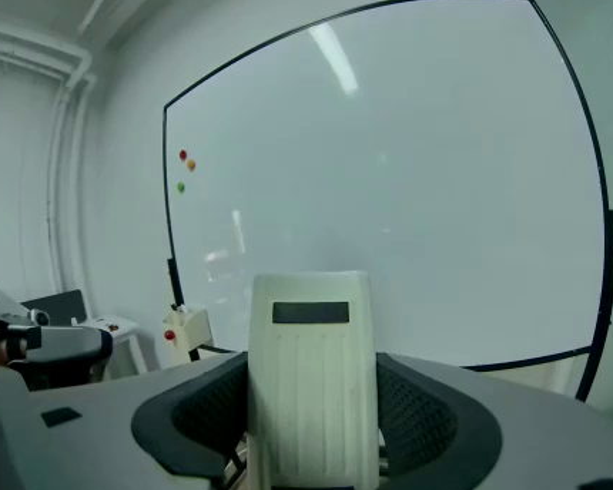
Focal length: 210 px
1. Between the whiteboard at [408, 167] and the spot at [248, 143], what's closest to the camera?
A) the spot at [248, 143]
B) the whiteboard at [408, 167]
B
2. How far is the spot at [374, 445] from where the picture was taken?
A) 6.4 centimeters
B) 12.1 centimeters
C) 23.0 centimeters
A
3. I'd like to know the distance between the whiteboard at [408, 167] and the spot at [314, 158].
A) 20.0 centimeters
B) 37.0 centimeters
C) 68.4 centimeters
A
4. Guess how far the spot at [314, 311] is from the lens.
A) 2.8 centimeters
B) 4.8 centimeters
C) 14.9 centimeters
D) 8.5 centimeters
D
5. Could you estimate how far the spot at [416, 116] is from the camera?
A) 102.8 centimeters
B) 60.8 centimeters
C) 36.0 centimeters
C
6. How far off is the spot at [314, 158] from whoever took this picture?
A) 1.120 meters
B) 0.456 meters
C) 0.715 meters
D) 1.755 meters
B
